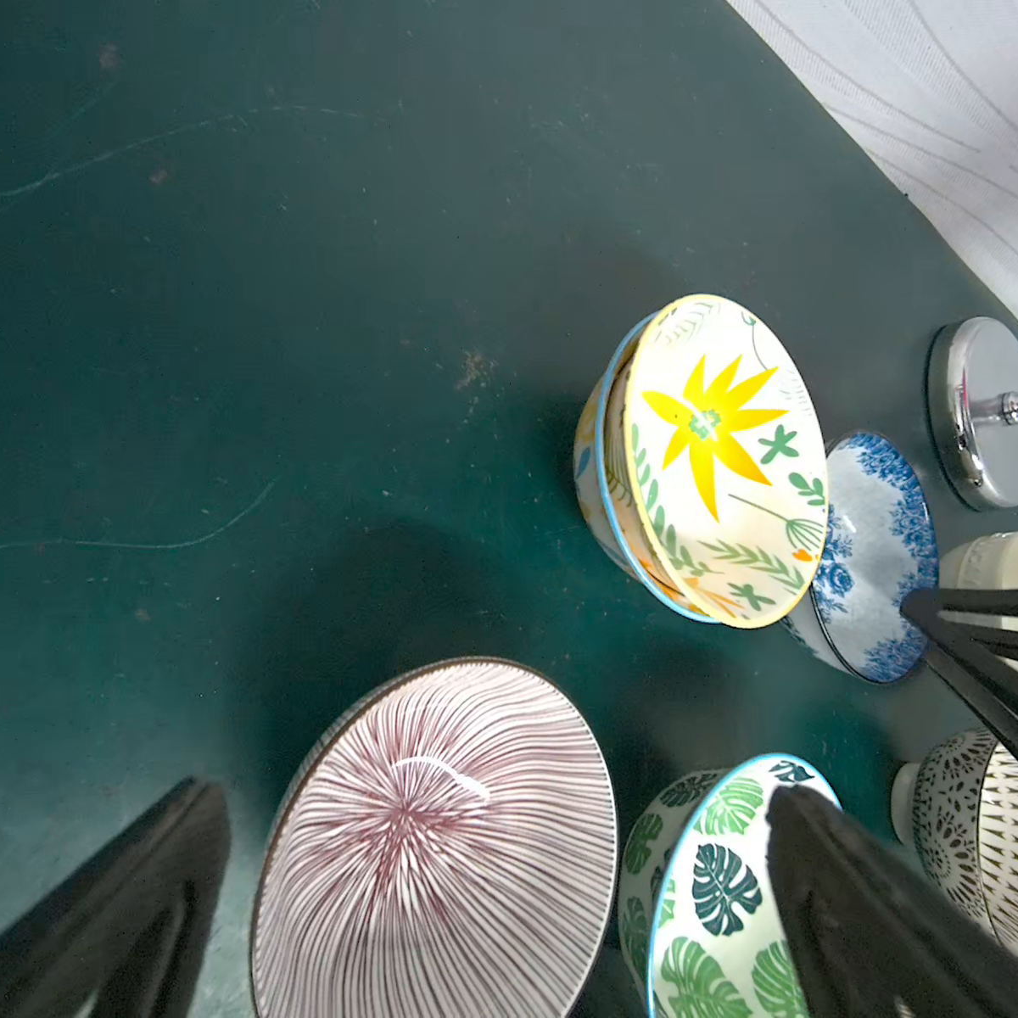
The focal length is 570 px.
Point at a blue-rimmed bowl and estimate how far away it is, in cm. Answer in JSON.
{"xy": [876, 563], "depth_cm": 31.4}
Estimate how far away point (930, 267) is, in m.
0.464
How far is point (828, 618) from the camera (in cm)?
30.5
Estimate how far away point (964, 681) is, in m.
0.266
